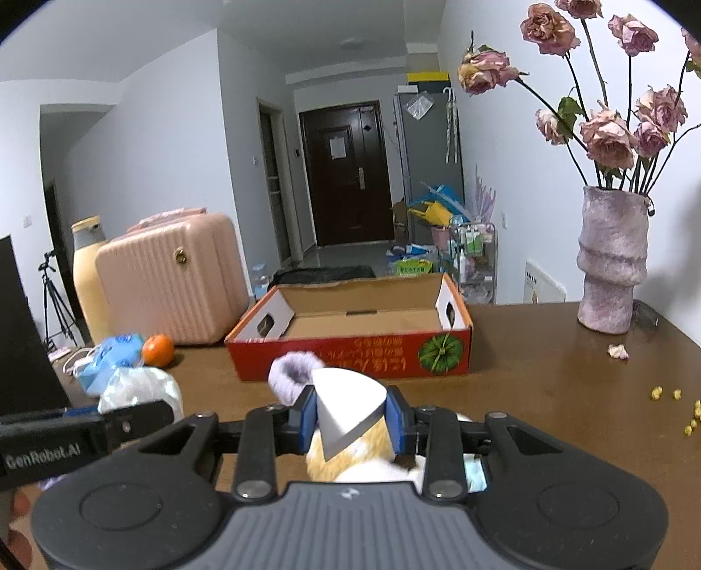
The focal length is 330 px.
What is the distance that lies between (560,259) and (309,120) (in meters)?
4.303

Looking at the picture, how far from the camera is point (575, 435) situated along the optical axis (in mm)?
271

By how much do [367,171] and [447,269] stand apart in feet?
8.958

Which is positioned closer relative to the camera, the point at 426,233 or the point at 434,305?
the point at 434,305

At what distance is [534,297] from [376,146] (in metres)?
3.769

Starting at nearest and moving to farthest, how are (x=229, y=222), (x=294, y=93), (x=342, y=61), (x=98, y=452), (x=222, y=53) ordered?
1. (x=98, y=452)
2. (x=229, y=222)
3. (x=222, y=53)
4. (x=342, y=61)
5. (x=294, y=93)

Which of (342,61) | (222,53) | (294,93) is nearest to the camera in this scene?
(222,53)

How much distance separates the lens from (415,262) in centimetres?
267.2

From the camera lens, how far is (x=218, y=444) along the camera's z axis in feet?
0.284

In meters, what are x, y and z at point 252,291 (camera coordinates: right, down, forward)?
(-0.930, -0.238, 2.951)

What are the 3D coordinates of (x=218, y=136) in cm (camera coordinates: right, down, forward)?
(-113.8, -154.8, 232.0)

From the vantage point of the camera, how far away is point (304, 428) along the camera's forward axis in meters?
0.099

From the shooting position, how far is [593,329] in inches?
17.62

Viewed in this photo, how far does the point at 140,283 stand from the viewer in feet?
1.719

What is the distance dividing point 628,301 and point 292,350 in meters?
0.545

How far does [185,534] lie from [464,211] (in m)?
2.384

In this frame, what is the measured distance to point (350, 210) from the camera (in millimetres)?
4638

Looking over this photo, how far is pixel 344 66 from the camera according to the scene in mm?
3485

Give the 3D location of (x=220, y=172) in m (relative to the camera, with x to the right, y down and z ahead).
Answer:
(-1.135, -1.241, 2.461)

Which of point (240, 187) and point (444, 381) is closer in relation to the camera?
point (444, 381)

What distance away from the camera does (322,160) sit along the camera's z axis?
4.362 meters

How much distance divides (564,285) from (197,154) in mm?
2870
